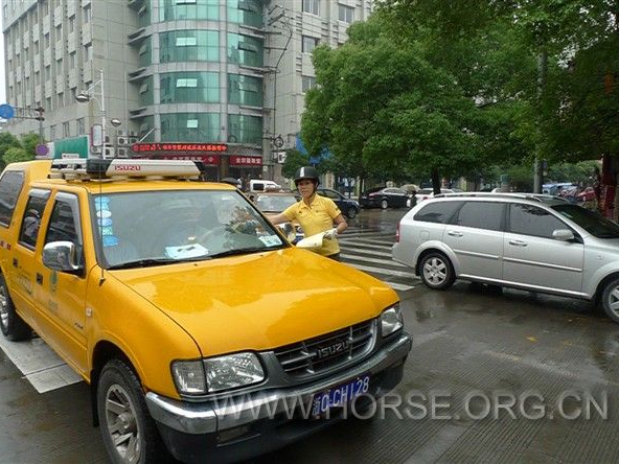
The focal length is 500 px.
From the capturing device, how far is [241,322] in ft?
8.55

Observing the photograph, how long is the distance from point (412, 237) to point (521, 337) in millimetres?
3085

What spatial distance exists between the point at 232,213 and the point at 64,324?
58.3 inches

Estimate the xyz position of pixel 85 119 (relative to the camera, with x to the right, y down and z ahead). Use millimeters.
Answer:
(-21922, -10991, 49345)

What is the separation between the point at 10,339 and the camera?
5.48m

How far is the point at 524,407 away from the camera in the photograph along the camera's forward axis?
397cm

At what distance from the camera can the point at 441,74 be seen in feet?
53.5

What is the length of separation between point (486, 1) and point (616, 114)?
3.65m

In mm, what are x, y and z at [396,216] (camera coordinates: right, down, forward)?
(4757, -826, 27402)

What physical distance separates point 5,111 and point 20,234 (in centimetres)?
2552

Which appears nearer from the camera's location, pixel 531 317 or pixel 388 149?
pixel 531 317

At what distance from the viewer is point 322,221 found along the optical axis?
5.47 meters

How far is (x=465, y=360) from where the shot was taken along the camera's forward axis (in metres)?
4.99

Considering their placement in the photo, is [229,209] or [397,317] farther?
[229,209]

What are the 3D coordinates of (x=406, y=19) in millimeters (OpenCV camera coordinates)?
(1866, -4102, 9703)

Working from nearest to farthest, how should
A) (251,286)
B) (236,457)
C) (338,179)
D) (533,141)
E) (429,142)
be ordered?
(236,457) < (251,286) < (533,141) < (429,142) < (338,179)

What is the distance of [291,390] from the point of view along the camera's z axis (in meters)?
2.62

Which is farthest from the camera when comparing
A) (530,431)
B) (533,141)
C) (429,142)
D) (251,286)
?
(429,142)

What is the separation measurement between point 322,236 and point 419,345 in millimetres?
1636

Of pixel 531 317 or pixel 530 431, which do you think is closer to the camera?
pixel 530 431

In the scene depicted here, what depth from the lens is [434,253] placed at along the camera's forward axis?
8241 millimetres

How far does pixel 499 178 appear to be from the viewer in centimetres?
6621

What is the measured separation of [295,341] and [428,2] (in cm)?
810
